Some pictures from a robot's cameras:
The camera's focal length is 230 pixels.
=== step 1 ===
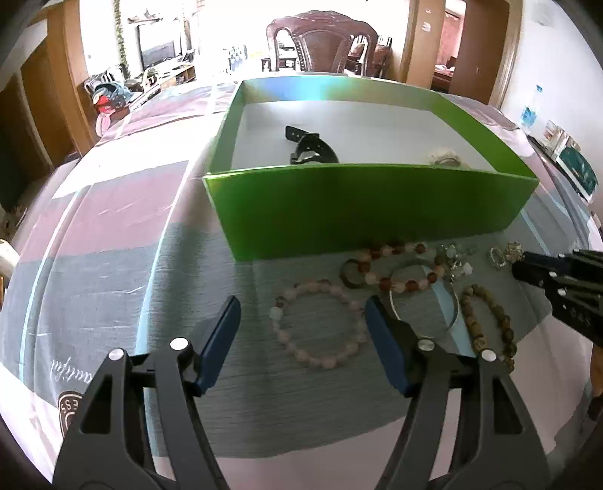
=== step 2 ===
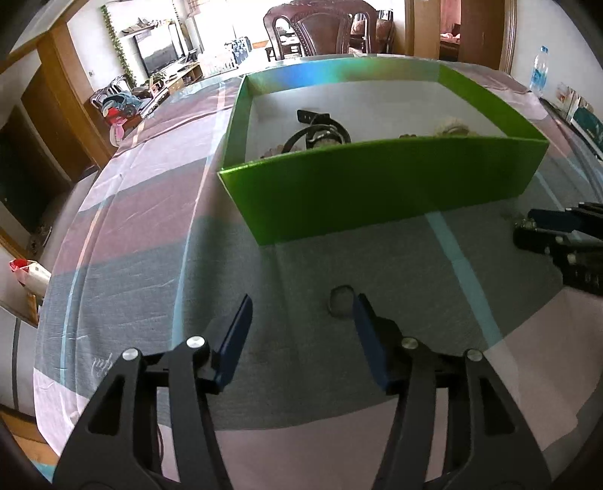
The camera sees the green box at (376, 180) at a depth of 0.130 m.
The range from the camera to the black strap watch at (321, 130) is 0.201 m.
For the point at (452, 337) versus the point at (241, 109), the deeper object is the point at (241, 109).
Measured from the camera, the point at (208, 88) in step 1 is 0.445 m away.
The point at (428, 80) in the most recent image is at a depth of 0.241 m.
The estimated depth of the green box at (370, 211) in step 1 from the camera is 0.131 m.
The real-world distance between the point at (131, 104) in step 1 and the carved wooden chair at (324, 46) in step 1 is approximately 2.497 m.
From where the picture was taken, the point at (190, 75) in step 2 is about 3.188 m away.
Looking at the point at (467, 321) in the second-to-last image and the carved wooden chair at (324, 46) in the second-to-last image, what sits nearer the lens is the point at (467, 321) in the second-to-last image.
